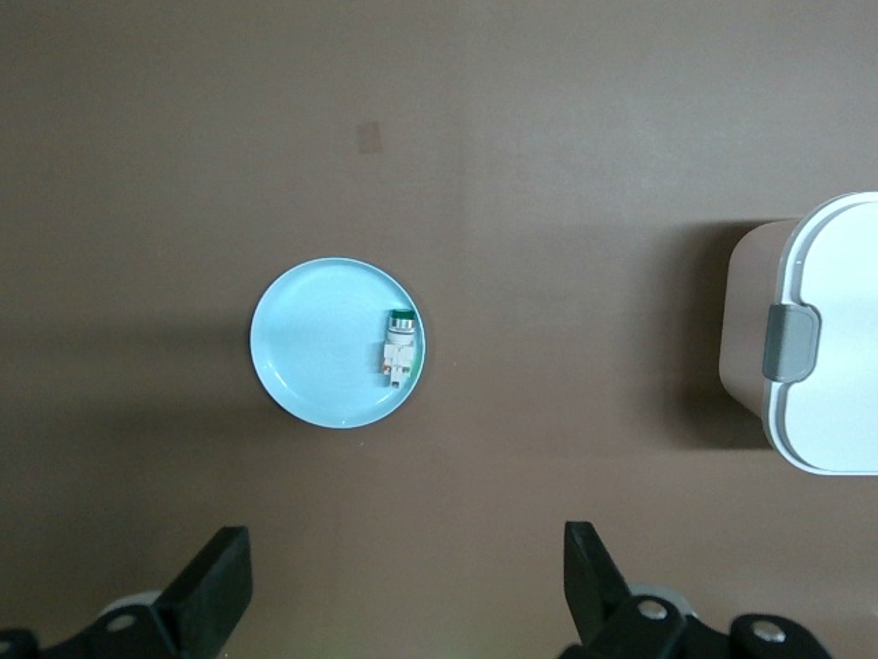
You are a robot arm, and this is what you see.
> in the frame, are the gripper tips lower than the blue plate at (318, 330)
Yes.
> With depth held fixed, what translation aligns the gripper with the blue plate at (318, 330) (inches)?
About 4.9 inches to the left and 1.2 inches up.
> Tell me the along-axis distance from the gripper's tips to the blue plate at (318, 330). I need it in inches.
I'd say 16.4 inches.
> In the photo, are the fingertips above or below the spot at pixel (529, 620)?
In the photo, the fingertips are above the spot at pixel (529, 620).
